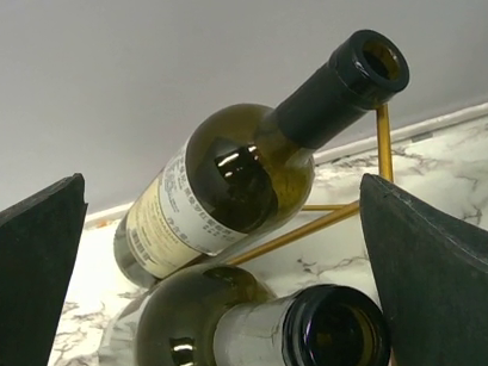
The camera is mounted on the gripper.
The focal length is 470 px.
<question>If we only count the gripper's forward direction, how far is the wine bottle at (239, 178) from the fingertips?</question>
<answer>5.4 cm</answer>
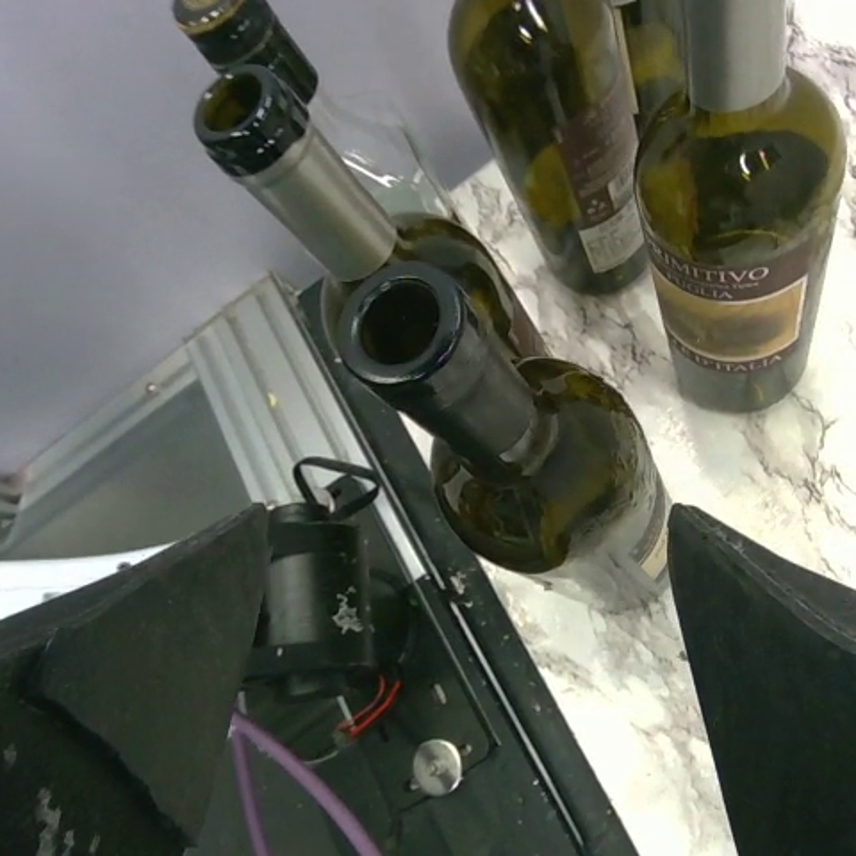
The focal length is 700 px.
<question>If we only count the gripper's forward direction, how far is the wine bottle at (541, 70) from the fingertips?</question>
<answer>22.3 cm</answer>
